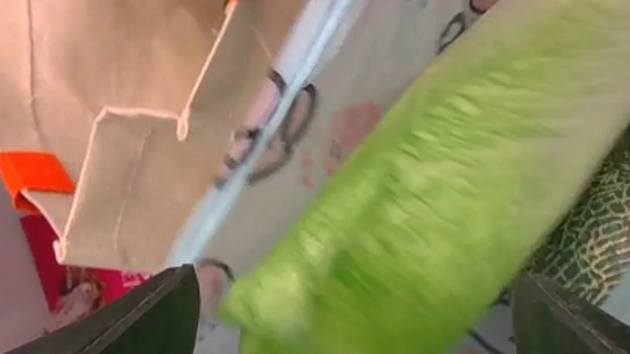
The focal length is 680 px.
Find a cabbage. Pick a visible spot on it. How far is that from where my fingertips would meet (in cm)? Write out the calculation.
Where the fingertips would meet: at (350, 283), depth: about 14.9 cm
Cabbage: at (453, 215), depth: about 22.9 cm
Forward = object depth - fingertip depth = 22.9 - 14.9 = 8.0 cm
Right of the fingertips: about 3.3 cm
Down from the fingertips: about -1.3 cm
Distance = sqrt(forward^2 + right^2 + down^2) = sqrt(8.0^2 + 3.3^2 + (-1.3)^2) = 8.8 cm
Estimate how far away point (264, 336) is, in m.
0.227
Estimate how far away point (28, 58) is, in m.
0.419
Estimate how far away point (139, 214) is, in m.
0.328
